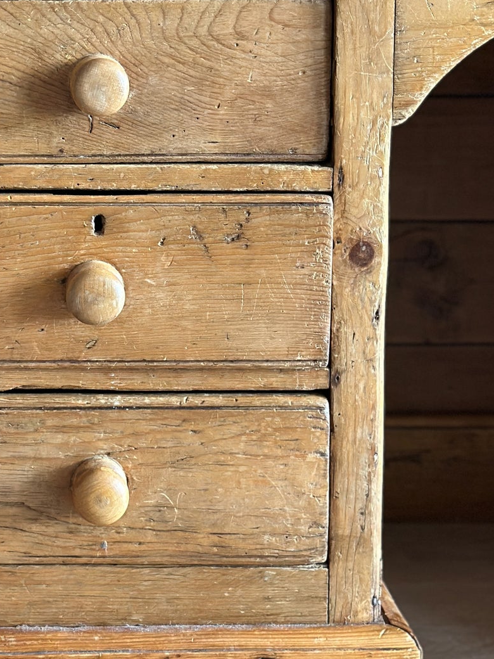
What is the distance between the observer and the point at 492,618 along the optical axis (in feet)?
4.60

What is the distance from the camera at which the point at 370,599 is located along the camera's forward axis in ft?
3.54

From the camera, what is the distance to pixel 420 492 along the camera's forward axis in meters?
1.64

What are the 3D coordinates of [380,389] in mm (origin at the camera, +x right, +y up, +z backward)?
(119, -53, -1042)

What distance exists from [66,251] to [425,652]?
2.16 ft

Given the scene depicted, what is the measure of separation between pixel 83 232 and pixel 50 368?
13cm

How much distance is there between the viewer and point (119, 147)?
0.97 meters

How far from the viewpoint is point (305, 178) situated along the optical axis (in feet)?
3.25

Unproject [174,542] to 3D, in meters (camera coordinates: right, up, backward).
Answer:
(-0.07, -0.19, -1.04)

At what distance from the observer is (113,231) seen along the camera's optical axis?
3.22 ft

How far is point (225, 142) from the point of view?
98 centimetres

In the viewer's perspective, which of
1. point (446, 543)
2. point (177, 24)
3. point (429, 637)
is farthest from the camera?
point (446, 543)

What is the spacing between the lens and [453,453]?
1631 millimetres

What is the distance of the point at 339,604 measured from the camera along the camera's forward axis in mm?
1074

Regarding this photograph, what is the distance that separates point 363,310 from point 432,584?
0.58 meters

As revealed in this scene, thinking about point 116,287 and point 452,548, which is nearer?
point 116,287

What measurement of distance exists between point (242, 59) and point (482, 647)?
746mm

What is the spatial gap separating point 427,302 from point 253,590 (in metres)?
0.66

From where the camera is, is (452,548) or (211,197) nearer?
(211,197)

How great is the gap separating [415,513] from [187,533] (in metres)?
0.68

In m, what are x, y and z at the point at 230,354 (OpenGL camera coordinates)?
(-0.01, -0.02, -1.01)

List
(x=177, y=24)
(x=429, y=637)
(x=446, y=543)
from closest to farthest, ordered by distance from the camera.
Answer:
(x=177, y=24) → (x=429, y=637) → (x=446, y=543)

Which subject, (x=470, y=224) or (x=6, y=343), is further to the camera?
(x=470, y=224)
